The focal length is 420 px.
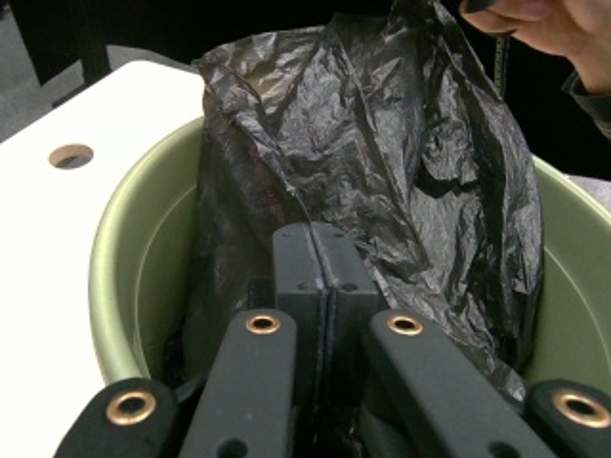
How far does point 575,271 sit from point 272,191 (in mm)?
148

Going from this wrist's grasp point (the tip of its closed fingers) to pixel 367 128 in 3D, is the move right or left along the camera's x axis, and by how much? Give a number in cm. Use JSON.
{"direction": "right", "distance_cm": 2.7}

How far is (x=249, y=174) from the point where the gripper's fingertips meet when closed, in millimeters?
65

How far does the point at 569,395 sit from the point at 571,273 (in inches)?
6.59

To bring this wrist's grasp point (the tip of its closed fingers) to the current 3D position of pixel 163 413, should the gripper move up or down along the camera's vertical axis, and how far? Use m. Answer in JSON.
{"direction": "down", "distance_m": 0.017}

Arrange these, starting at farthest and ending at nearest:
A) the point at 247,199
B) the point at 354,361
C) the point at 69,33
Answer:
the point at 69,33 > the point at 247,199 > the point at 354,361

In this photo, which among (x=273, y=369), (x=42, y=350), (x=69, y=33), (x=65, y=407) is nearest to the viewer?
(x=273, y=369)

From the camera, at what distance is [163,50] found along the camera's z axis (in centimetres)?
145.9

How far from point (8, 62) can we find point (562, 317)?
2.304 meters

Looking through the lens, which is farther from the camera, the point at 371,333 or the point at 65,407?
the point at 65,407

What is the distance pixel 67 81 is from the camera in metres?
1.721

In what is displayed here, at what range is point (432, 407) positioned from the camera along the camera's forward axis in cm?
5.5

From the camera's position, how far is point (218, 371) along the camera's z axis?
0.196 feet

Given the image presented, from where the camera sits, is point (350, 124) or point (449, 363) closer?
point (449, 363)

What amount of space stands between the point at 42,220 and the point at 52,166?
8.6 centimetres

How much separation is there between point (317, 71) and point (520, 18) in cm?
17.5

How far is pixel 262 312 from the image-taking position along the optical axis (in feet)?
0.247

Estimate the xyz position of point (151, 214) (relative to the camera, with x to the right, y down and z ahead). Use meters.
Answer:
(-0.069, -0.006, 0.181)

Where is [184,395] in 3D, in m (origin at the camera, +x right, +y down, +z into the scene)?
(-0.018, 0.025, 0.061)

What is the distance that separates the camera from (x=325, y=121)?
0.604 feet

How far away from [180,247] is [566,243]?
187mm

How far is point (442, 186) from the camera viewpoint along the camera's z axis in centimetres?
18.9

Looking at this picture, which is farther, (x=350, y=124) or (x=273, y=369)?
(x=350, y=124)

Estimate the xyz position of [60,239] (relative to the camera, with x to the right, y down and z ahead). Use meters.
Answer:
(-0.237, 0.010, 0.380)

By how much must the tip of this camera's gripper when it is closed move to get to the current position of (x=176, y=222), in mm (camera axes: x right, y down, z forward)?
(-64, -11, 87)

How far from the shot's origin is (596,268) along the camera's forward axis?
0.194 metres

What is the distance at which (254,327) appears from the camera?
0.235ft
